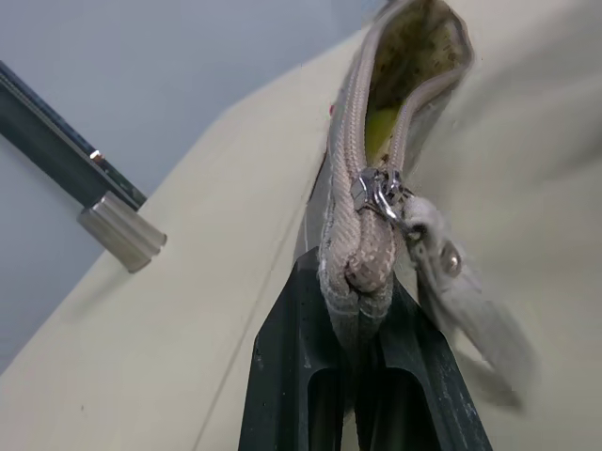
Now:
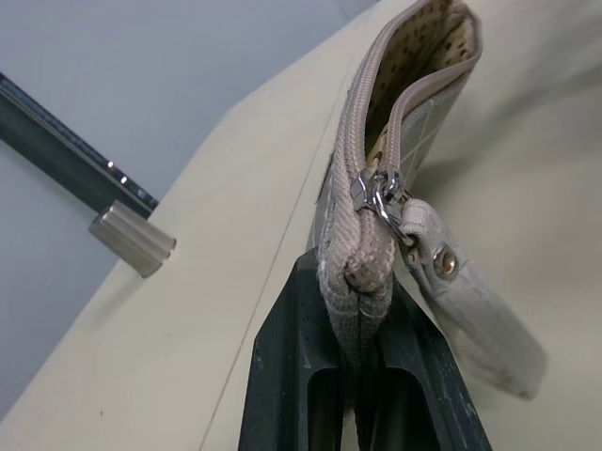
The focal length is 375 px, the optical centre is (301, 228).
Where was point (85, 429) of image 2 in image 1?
[62, 421]
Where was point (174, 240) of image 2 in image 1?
[165, 235]
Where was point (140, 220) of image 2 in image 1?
[132, 213]
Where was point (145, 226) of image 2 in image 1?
[136, 220]
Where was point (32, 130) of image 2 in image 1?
[24, 118]
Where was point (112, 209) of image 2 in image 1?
[104, 200]
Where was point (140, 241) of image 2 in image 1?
[130, 235]
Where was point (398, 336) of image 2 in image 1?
on the gripper
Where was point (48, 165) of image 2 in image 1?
[38, 155]
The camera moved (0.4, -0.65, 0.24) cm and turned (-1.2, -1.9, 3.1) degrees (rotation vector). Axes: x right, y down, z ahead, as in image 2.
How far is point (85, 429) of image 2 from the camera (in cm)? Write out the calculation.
In image 1: (62, 421)
Lens distortion: small
Without the rotation = (62, 421) rotated by (1.2, 1.9, -3.1) degrees = (92, 419)
Disparity in y = 419 - 429 = -10 px
Pixels from centre = 419 - 228 = 191 px
Depth = (focal length * move down - pixels from centre * move ahead) / disparity = (375 * (-0.65) - 191 * 0.24) / (-10) = (-243.75 - 45.84) / (-10) = -289.59 / (-10) = 29.0 cm
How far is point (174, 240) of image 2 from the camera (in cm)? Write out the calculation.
In image 1: (165, 235)
Lens distortion: small
Without the rotation = (165, 235) rotated by (1.2, 1.9, -3.1) degrees = (179, 234)
Disparity in y = 234 - 240 = -6 px, too small to triangulate
Estimated depth: about 46.2 cm
